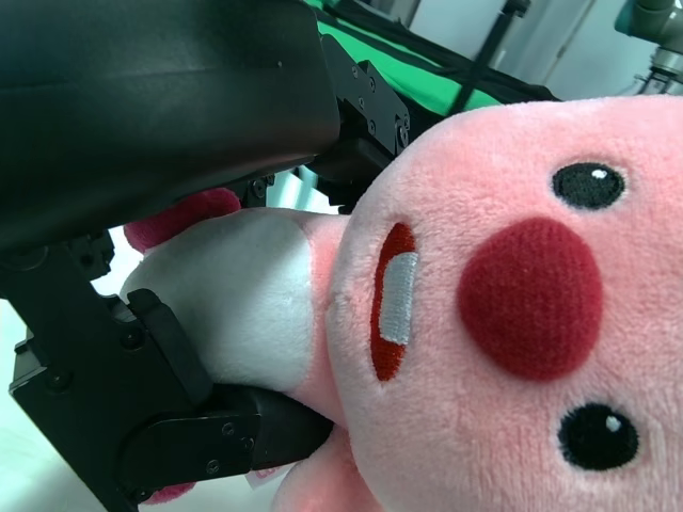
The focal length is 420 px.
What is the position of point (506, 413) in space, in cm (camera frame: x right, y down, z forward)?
(2.4, 2.4, 6.5)

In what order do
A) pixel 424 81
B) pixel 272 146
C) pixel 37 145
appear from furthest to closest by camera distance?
pixel 424 81
pixel 272 146
pixel 37 145

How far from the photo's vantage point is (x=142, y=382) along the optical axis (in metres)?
0.083

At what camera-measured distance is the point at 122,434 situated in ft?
0.271

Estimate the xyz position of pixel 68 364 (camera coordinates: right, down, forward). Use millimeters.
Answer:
(-51, 20, 76)

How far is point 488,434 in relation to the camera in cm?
6.5

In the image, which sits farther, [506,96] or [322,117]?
[506,96]

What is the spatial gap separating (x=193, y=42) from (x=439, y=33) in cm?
197.9

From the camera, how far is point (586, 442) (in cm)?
6.1

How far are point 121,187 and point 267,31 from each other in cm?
3.7

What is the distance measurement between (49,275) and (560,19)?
1.895 m

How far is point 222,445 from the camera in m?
0.089

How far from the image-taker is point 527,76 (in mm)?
1637

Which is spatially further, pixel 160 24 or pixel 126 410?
pixel 126 410

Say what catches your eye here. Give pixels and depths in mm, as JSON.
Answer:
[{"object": "doll", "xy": [479, 310], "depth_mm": 67}]

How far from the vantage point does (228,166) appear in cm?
7.2

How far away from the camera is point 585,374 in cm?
6.2

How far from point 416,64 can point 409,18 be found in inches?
46.85
